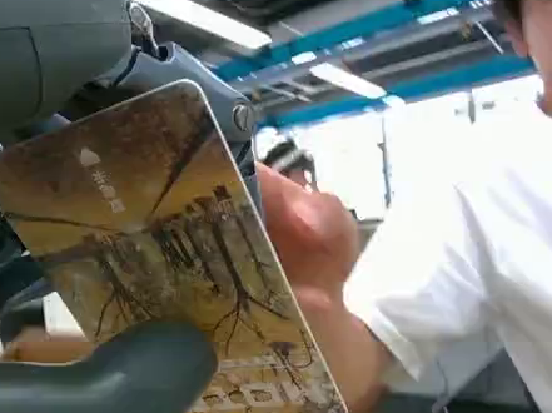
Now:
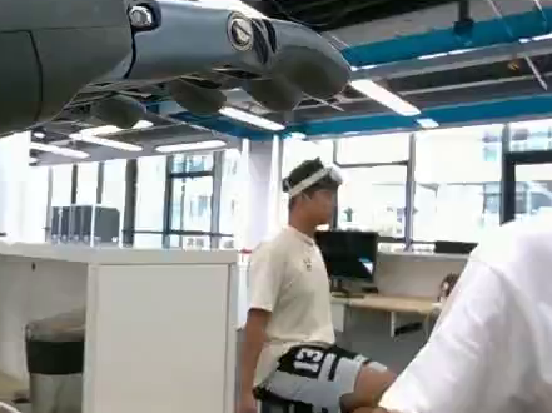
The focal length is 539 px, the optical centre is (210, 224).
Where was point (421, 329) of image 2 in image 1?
hidden
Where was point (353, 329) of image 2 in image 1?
hidden
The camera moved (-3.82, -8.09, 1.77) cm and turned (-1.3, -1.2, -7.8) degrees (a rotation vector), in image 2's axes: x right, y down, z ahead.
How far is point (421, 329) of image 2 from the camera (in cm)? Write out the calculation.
Same point in image 1: hidden, so can't triangulate
Depth ≈ 225.7 cm
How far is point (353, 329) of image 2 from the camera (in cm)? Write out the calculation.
Same point in image 1: hidden, so can't triangulate
Depth ≈ 248.7 cm
